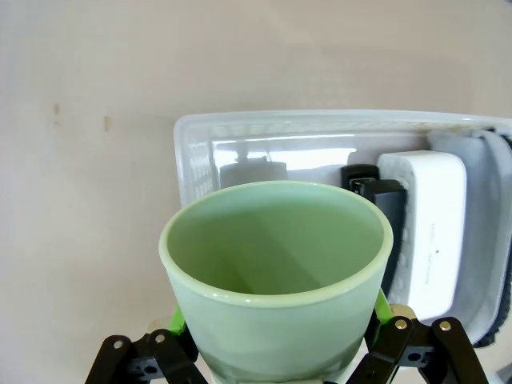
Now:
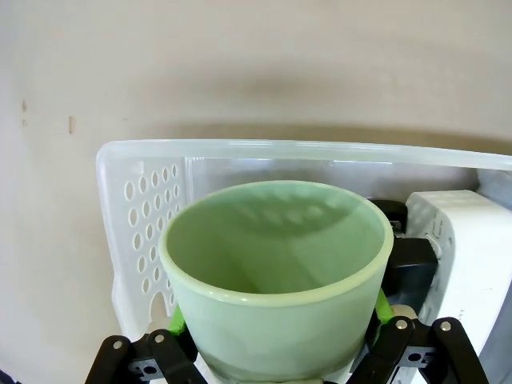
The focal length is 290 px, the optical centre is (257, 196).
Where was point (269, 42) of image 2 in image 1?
[268, 56]
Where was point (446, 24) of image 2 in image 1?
[392, 35]
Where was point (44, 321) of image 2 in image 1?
[65, 317]
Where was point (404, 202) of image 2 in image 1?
[375, 164]
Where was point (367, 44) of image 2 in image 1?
[337, 54]
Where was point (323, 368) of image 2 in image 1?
on the gripper
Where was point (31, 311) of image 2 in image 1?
[51, 310]
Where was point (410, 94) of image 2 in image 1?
[370, 88]
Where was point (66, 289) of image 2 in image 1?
[93, 276]
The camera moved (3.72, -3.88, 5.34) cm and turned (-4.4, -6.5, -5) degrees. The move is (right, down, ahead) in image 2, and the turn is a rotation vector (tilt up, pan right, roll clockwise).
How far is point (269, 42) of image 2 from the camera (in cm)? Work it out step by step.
In image 1: (268, 56)
Lens distortion: too large to triangulate
Estimated depth ≈ 15.6 cm
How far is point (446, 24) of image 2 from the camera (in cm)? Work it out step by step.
In image 1: (392, 35)
Lens distortion: too large to triangulate
Estimated depth ≈ 14.0 cm
